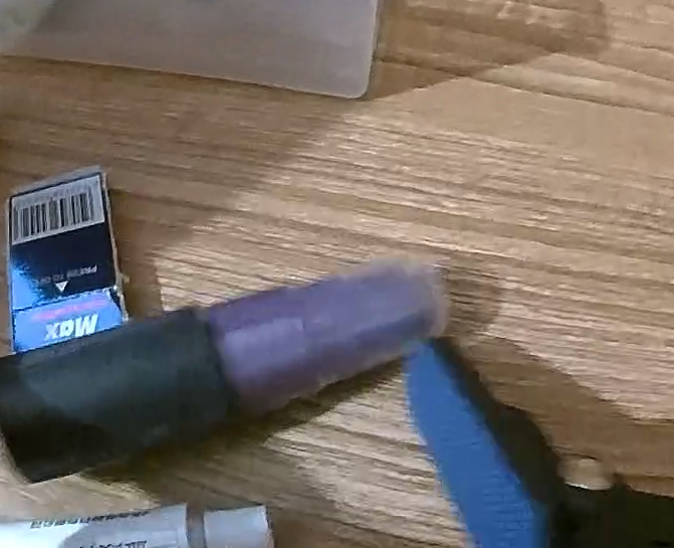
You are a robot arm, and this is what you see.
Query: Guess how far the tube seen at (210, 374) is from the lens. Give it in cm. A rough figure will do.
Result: The camera is 11 centimetres from the tube seen at (210, 374).
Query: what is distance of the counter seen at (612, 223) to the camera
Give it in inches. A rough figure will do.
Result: Approximately 6 inches.
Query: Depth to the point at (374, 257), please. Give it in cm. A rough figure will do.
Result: The depth is 15 centimetres.
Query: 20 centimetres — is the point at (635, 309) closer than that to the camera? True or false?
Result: true
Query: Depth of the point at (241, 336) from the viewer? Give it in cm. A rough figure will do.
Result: About 11 centimetres from the camera.
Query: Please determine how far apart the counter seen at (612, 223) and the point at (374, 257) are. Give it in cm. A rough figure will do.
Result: Looks like 6 centimetres.
